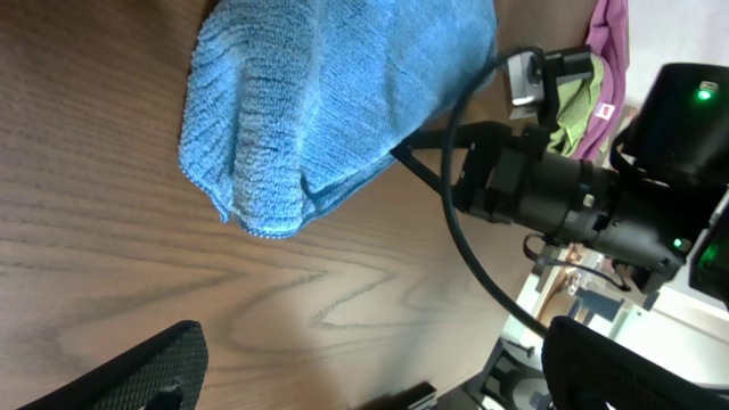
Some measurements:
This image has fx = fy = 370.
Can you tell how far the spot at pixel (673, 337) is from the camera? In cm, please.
about 211.4 centimeters
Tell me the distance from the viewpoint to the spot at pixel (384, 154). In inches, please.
about 10.5 inches
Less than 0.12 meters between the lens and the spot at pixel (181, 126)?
no
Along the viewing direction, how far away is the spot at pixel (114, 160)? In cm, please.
about 16.4 centimeters
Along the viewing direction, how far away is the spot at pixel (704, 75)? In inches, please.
about 7.6 inches
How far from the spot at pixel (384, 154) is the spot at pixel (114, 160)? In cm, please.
about 16.4 centimeters
